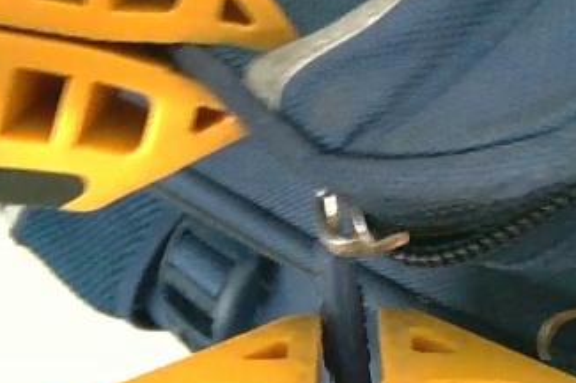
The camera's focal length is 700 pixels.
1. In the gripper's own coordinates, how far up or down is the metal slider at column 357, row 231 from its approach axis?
0.016 metres up
